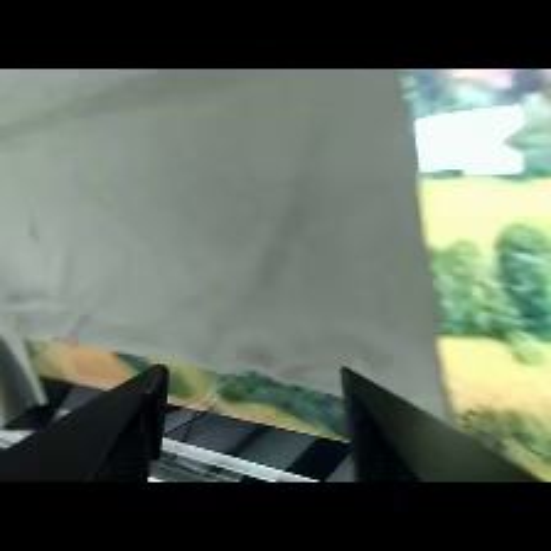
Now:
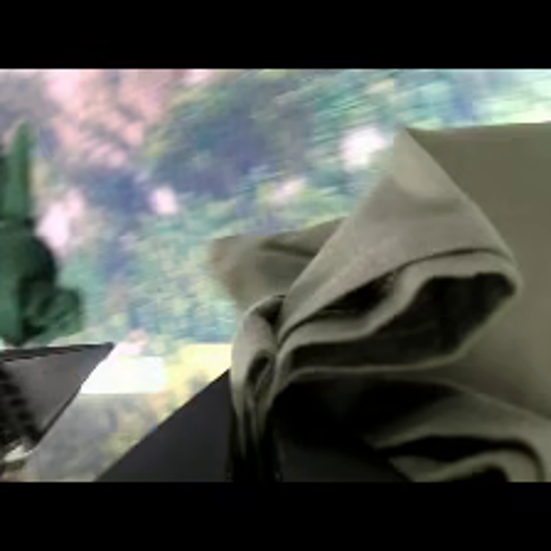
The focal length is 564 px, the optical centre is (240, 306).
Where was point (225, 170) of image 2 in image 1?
out of view
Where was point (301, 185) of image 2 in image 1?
out of view
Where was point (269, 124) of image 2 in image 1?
out of view
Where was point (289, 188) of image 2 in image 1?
out of view
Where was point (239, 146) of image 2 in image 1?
out of view
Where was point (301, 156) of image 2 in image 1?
out of view
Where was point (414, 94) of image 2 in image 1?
out of view
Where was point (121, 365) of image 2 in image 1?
out of view
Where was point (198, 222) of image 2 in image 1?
out of view
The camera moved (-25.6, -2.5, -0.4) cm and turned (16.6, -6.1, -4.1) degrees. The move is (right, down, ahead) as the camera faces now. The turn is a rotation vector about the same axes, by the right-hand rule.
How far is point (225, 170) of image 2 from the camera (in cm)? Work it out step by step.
Match in image 1: out of view, so can't triangulate
Depth: about 55.9 cm
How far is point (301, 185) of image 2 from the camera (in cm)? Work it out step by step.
Match in image 1: out of view, so can't triangulate
Depth: about 49.7 cm
